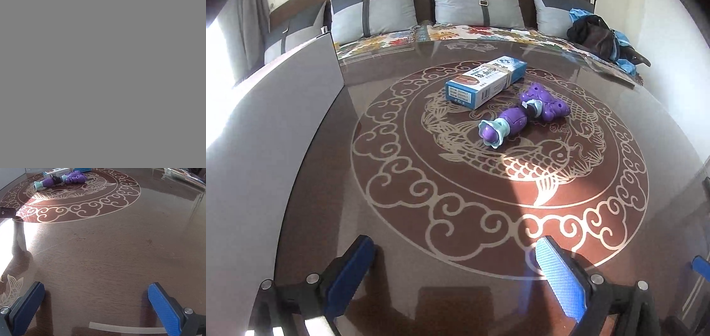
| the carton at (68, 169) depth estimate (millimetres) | 292 |
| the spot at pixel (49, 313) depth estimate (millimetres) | 99 |
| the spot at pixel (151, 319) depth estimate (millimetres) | 100 |
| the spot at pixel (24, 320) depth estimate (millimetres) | 66 |
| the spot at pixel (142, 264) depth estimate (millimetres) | 137 |
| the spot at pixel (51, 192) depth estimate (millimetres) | 240 |
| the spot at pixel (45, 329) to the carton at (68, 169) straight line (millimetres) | 362 |
